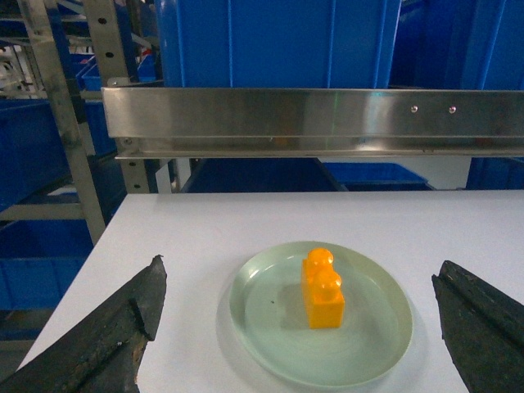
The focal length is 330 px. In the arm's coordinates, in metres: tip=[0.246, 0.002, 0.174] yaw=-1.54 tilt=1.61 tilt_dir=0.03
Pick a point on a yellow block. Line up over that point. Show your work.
Yellow block: at (322, 288)
Spot straight below the gripper: below the picture
Gap right in the picture ≈ 0.043 m
Gap up in the picture ≈ 0.149 m
Picture right, in the arm's axes = (cos(yaw), sin(yaw)) = (cos(-1.54), sin(-1.54)) = (0.031, -1.000)
Picture up, in the arm's axes = (-sin(yaw), cos(yaw)) = (1.000, 0.031)
Move = gap right × picture right + gap up × picture up = 0.043 × (0.031, -1.000) + 0.149 × (1.000, 0.031) = (0.150, -0.038) m
Target = tip + move = (0.246, 0.002) + (0.150, -0.038) = (0.396, -0.036) m
Distance to move = √(0.150² + (-0.038)²) = 0.155 m
Lined up before moving (within 0.02 m)? 0.155 ≥ 0.02, so no
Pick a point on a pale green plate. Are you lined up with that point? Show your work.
Pale green plate: at (262, 323)
Spot straight below the gripper: below the picture
Gap right in the picture ≈ -0.012 m
Gap up in the picture ≈ 0.151 m
Picture right, in the arm's axes = (cos(yaw), sin(yaw)) = (cos(-1.54), sin(-1.54)) = (0.031, -1.000)
Picture up, in the arm's axes = (-sin(yaw), cos(yaw)) = (1.000, 0.031)
Move = gap right × picture right + gap up × picture up = -0.012 × (0.031, -1.000) + 0.151 × (1.000, 0.031) = (0.151, 0.017) m
Target = tip + move = (0.246, 0.002) + (0.151, 0.017) = (0.397, 0.019) m
Distance to move = √(0.151² + 0.017²) = 0.152 m
Lined up (within 0.02 m)? 0.152 ≥ 0.02, so no
